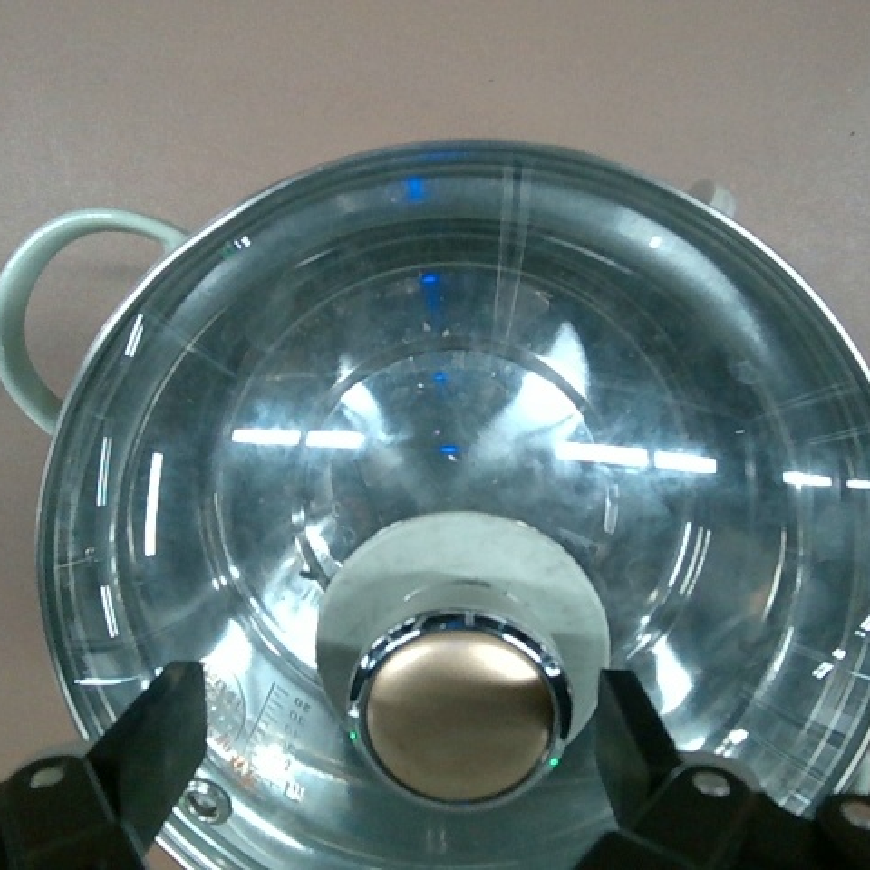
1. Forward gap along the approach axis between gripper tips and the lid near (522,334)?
0.051m
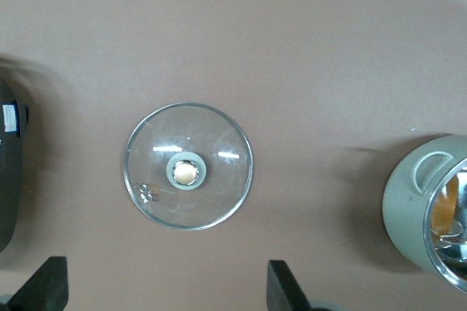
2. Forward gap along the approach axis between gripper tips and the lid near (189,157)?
0.428m
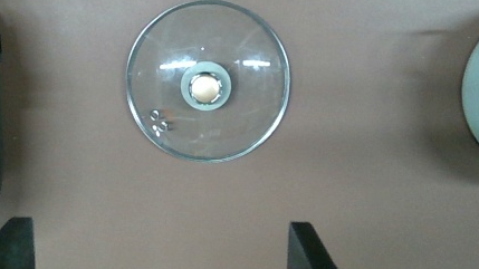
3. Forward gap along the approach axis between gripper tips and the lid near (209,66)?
0.436m
